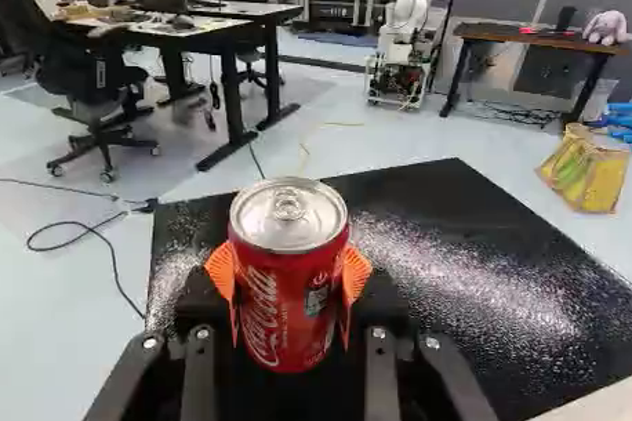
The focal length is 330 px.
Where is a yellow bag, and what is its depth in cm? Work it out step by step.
Pixel: (587, 170)
Endpoints: (569, 204), (598, 144)
Size in pixels = √((598 − 569)² + (204 − 144)²) = 67 px
Real size ≈ 33.4 cm
Depth = focal length × real size / size in pixels = 330 × 33.4 / 67 = 164.5 cm
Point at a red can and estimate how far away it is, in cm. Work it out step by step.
Pixel: (290, 225)
Endpoints: (236, 274), (340, 274)
Size in pixels = 340 − 236 = 104 px
Real size ≈ 4.9 cm
Depth = focal length × real size / size in pixels = 330 × 4.9 / 104 = 15.5 cm
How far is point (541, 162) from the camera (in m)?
2.157
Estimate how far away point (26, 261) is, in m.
1.414
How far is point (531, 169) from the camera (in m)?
2.084
